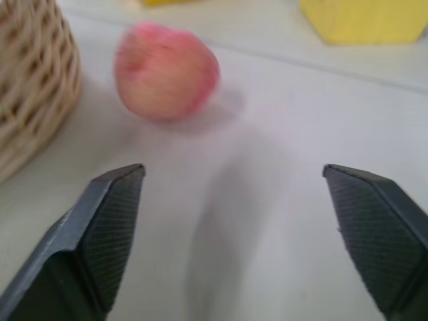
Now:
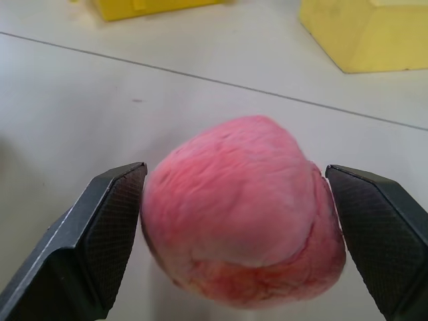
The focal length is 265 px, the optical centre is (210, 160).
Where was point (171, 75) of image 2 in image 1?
hidden
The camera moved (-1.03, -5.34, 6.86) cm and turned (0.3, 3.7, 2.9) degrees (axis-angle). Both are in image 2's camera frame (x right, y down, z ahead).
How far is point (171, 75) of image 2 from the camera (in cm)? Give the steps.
In image 1: hidden, so can't triangulate
Depth: about 20.6 cm
